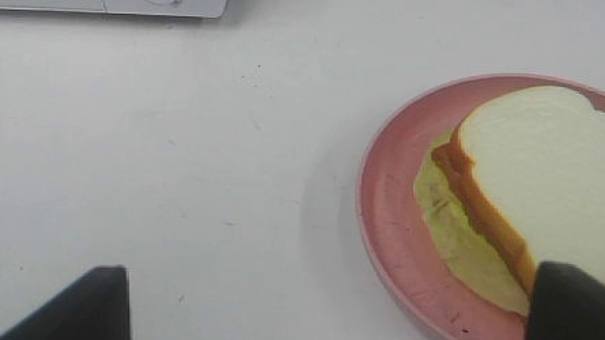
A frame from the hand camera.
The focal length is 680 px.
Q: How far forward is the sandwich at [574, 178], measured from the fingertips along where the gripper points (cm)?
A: 23.6 centimetres
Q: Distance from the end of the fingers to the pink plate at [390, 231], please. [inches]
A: 11.2 inches
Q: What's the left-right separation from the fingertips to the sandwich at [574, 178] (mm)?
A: right by 139 millimetres
